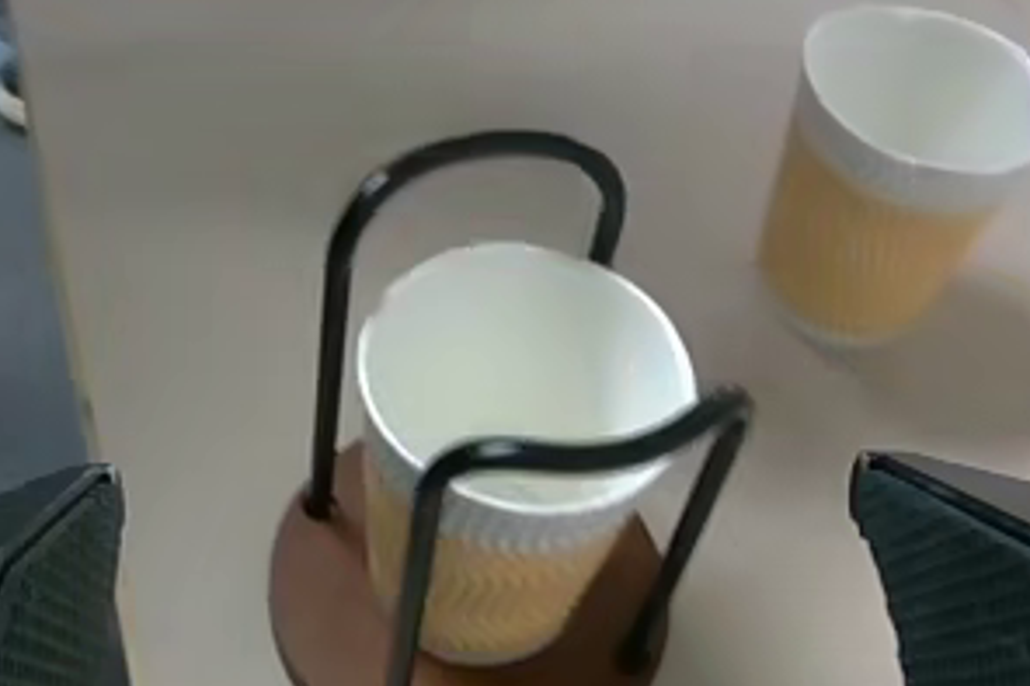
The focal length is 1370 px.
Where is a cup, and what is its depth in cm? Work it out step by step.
Pixel: (927, 113)
Opposite edges: (874, 343), (947, 16)
Size in the image = √((947 - 874)² + (343 - 16)²) = 335 px
True size ≈ 9.8 cm
Depth = focal length × true size / size in the image = 1370 × 9.8 / 335 = 40.1 cm
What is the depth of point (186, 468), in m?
0.378
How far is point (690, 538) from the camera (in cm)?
31.6
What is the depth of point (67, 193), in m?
0.442
